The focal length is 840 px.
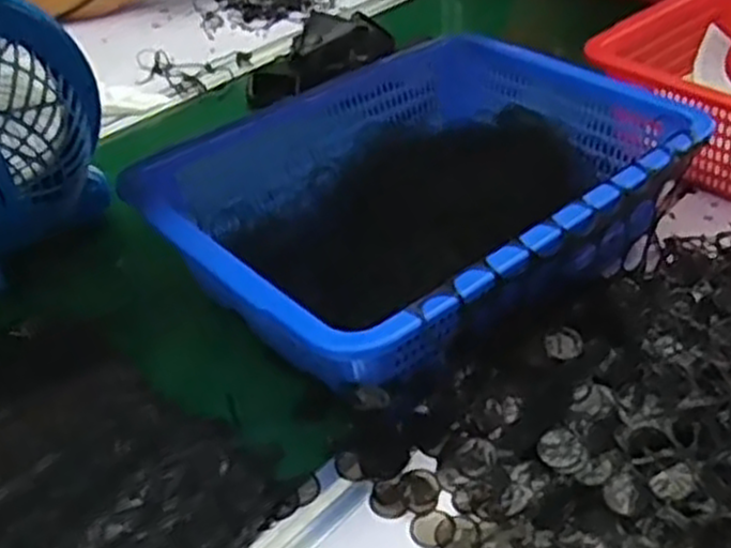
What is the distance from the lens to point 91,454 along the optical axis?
0.568 m

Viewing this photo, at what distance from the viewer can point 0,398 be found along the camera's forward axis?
613 mm

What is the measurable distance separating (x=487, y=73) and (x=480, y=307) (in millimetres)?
320

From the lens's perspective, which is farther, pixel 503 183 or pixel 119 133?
pixel 119 133

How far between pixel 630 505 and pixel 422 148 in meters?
0.394

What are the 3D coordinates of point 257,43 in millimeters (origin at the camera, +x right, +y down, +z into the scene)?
(-141, -301, 1104)

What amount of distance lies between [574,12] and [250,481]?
0.972 m

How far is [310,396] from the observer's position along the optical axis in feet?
1.975

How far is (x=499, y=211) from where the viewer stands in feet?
2.326

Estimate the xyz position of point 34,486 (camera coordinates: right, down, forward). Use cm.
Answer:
(-21.3, 13.7, 55.2)

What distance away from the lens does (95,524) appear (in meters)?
0.530

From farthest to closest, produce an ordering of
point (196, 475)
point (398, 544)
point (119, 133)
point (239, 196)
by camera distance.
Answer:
point (119, 133)
point (239, 196)
point (196, 475)
point (398, 544)

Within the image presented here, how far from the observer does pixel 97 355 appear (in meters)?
0.654

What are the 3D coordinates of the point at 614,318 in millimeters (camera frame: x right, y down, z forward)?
(189, 34, 631)

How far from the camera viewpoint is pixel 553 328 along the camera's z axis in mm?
599

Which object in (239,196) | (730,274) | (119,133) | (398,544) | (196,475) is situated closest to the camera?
(398,544)

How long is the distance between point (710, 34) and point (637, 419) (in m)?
0.529

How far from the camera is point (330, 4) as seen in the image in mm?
1164

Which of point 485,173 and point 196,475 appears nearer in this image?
point 196,475

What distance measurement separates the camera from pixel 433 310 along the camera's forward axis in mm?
497

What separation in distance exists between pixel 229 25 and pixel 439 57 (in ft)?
1.405

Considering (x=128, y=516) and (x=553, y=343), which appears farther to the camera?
(x=553, y=343)

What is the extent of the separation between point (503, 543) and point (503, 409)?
0.097 m
